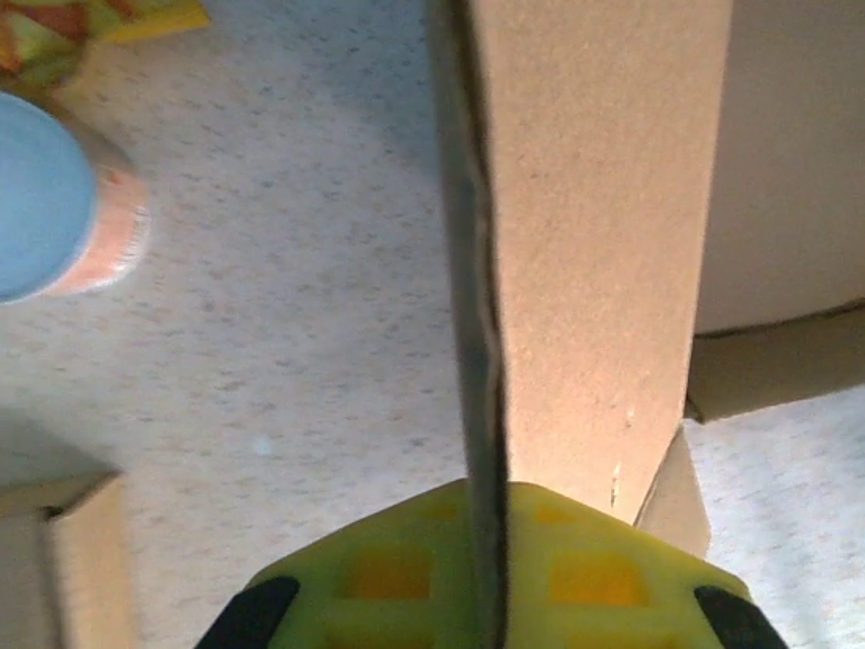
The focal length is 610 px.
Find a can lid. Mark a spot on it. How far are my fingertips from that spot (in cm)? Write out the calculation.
Where the fingertips would meet: at (495, 516), depth ≈ 9.3 cm
Can lid: at (39, 176), depth ≈ 21.2 cm
Ahead = object depth - fingertip depth = 21.2 - 9.3 = 11.9 cm
Right of the fingertips ≈ -15.9 cm
Down from the fingertips ≈ -7.5 cm
Straight-line distance = √(ahead² + right² + down²) = √(11.9² + (-15.9)² + (-7.5)²) = 21.2 cm
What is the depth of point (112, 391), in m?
0.275
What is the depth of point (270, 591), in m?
0.061
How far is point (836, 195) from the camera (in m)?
0.313
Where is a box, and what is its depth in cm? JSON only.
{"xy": [57, 552], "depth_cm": 22.3}
